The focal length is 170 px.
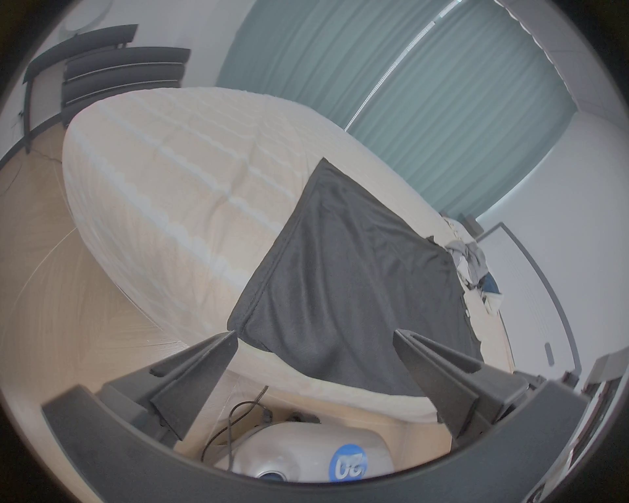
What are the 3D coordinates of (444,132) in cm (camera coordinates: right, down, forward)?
(116.5, -106.2, 108.7)

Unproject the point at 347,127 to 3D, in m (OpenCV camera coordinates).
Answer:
(0.312, -1.147, 1.346)

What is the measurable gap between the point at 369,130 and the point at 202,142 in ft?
5.23

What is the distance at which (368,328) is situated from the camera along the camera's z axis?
179mm

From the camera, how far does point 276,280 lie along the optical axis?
0.16m

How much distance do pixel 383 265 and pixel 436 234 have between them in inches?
25.12

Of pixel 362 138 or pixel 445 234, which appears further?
pixel 362 138

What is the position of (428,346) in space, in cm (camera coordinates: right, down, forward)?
(5.4, 4.5, 6.4)

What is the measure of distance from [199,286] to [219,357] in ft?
0.27

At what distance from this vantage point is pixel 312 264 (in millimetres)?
186

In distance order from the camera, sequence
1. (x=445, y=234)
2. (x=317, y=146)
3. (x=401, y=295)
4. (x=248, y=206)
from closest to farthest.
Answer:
(x=248, y=206) → (x=401, y=295) → (x=317, y=146) → (x=445, y=234)

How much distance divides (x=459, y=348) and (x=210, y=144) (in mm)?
613

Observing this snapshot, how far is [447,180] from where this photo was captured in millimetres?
1345

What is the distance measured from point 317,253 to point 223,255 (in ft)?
0.33

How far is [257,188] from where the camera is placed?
215 mm

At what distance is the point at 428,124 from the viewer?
110.1cm

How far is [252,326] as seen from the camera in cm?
13.1

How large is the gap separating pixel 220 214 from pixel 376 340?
0.22 meters

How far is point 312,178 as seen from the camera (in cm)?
29.3

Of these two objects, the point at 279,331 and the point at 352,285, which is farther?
the point at 352,285

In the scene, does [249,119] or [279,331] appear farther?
[249,119]

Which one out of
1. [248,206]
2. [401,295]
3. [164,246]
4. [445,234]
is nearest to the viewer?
[164,246]

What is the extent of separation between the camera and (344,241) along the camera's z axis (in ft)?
0.77
